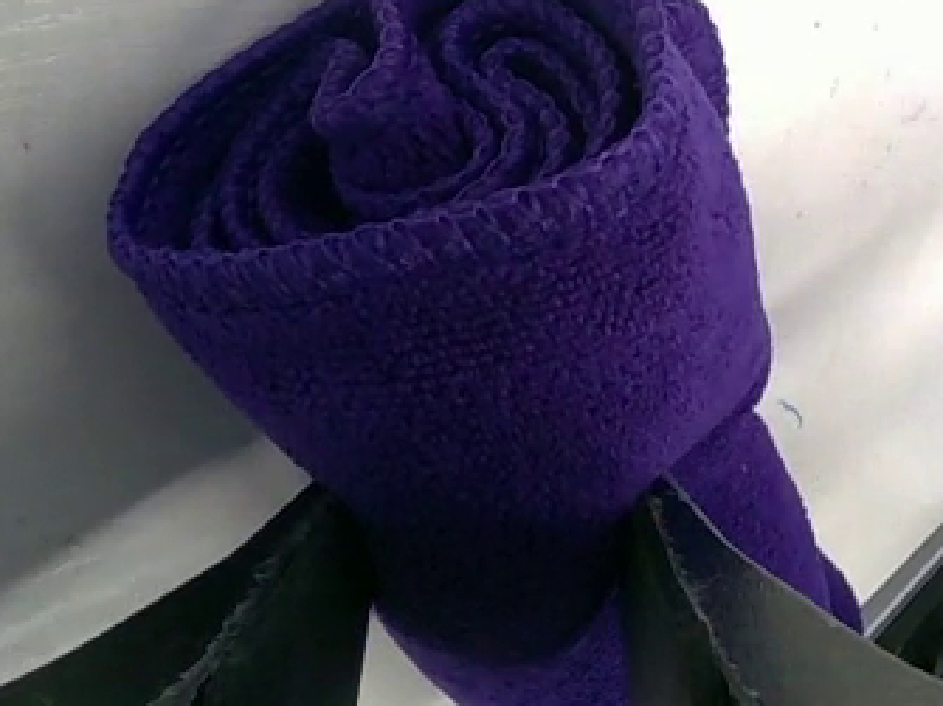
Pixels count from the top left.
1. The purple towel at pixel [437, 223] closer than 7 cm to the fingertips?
yep
